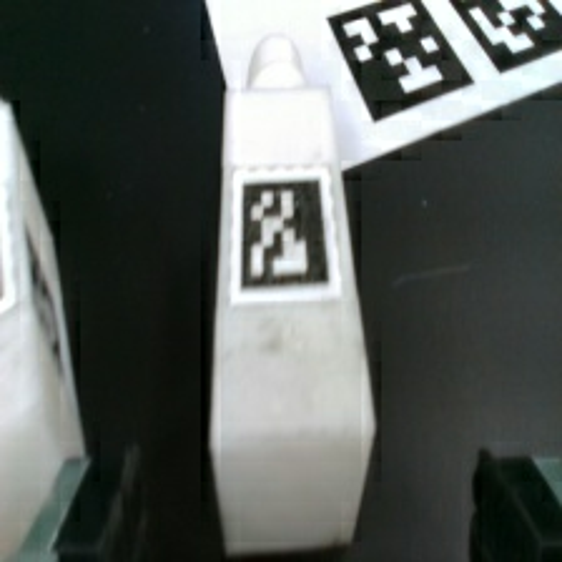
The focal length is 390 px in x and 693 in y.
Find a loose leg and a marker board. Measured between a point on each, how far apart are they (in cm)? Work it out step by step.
Loose leg: pixel (289, 302), depth ≈ 8.3 cm
Marker board: pixel (427, 56), depth ≈ 17.2 cm
Offset in the image plane ≈ 8.3 cm
Depth offset = 17.2 - 8.3 = 8.9 cm
Straight-line distance = sqrt(offset in the image plane^2 + depth offset^2) = sqrt(8.3^2 + 8.9^2) = 12.2 cm
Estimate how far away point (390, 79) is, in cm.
16.5
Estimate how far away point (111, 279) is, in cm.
12.2
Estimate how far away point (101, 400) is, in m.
0.106
